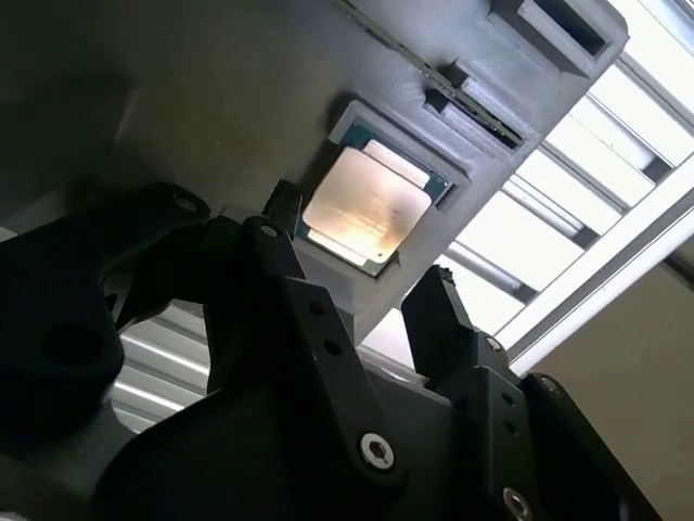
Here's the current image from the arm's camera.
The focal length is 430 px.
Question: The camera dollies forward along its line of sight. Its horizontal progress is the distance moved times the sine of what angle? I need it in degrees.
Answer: 35

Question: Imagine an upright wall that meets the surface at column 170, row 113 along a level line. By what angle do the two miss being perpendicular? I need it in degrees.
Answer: 0

